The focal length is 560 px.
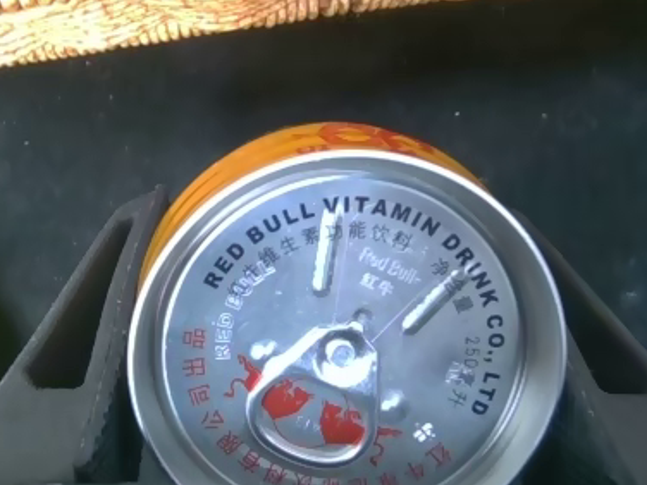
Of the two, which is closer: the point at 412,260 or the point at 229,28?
the point at 412,260

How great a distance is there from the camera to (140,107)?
0.471ft

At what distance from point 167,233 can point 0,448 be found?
0.04 meters

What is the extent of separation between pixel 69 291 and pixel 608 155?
5.58 inches

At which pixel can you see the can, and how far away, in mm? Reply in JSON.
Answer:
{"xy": [343, 365], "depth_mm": 88}

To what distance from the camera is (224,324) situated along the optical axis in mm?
86

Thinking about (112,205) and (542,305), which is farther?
(112,205)

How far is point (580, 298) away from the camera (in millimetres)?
104

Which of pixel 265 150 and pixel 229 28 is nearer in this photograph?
pixel 265 150

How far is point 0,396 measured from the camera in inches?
3.08

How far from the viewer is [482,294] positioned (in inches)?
3.53

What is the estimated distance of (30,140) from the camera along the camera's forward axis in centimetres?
14.2

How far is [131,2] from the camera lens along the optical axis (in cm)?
10.5

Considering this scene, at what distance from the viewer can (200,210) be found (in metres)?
0.08

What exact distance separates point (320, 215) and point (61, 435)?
0.05 m

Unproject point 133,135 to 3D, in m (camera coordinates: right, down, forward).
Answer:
(-0.051, -0.029, 0.145)

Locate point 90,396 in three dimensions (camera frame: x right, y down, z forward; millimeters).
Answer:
(-34, 23, 80)

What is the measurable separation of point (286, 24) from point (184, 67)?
2.8 cm
